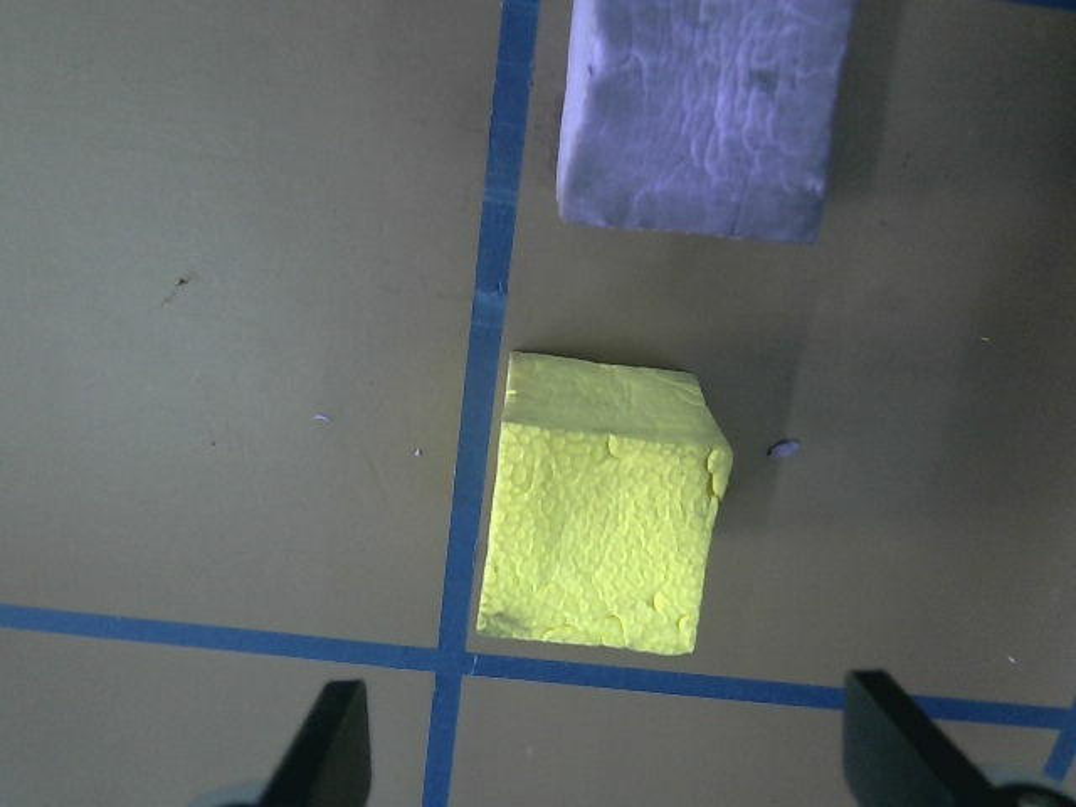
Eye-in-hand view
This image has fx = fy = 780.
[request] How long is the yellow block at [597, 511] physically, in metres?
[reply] Somewhere around 0.083 m.
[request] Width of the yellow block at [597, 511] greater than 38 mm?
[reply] yes
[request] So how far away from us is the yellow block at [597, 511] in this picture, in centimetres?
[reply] Estimated at 19.2 cm.
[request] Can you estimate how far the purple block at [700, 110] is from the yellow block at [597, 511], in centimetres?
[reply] Approximately 9.5 cm.
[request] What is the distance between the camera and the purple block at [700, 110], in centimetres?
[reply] I'd say 16.3 cm.
